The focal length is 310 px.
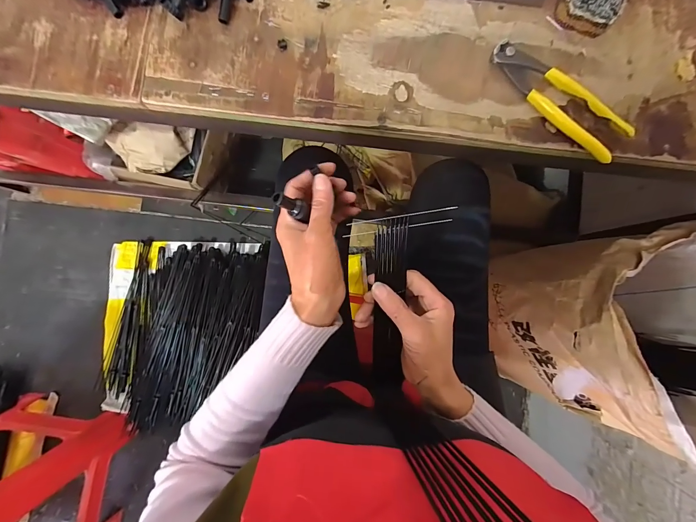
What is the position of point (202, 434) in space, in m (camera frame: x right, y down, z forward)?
(-0.146, 0.175, 0.314)

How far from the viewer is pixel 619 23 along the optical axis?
1.113ft

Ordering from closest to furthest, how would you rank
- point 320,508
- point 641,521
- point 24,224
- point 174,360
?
point 320,508, point 641,521, point 174,360, point 24,224

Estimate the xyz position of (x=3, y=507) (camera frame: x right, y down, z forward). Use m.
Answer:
(-0.762, 0.546, 0.690)

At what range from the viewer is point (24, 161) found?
2.308 feet

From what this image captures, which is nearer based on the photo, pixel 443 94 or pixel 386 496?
pixel 386 496

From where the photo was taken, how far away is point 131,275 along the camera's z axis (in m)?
1.032

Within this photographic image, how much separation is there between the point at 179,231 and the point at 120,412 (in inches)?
23.53

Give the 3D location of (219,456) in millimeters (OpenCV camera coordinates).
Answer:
(-131, 200, 319)

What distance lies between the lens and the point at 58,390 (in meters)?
1.016

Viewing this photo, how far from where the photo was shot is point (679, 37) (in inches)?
13.36

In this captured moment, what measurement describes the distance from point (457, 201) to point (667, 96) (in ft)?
0.775

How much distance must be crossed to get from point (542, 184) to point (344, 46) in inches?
38.22

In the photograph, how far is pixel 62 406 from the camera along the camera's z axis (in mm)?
1017

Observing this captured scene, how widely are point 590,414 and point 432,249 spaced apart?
53.1 cm

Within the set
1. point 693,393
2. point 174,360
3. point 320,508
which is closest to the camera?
point 320,508

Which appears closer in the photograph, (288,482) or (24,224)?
(288,482)

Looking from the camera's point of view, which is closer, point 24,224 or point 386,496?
point 386,496

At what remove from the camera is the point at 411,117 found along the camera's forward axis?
0.337 meters

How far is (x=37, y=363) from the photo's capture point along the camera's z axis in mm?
1005

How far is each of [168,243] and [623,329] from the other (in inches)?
45.87

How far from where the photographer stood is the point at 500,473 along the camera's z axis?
0.239 m

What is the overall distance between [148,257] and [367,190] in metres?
0.757
